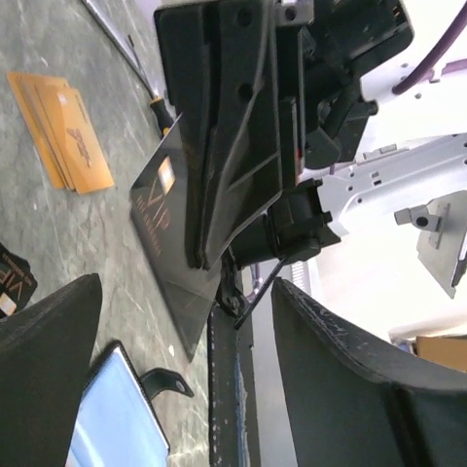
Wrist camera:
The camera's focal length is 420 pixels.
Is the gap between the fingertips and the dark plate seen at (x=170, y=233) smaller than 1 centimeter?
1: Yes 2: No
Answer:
2
